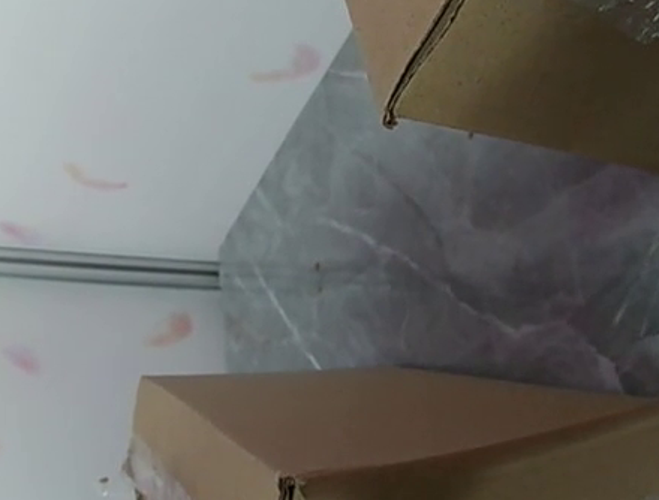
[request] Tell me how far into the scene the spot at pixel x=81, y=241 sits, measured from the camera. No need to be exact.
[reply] approx. 77 cm
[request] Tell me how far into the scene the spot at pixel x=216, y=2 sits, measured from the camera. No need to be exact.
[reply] approx. 46 cm
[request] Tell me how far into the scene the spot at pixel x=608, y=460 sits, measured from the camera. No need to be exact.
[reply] approx. 19 cm
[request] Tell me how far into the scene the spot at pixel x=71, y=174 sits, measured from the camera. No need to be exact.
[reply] approx. 64 cm
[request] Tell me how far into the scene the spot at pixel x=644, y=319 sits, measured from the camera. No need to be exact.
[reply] approx. 24 cm
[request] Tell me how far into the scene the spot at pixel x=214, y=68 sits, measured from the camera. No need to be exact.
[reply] approx. 53 cm
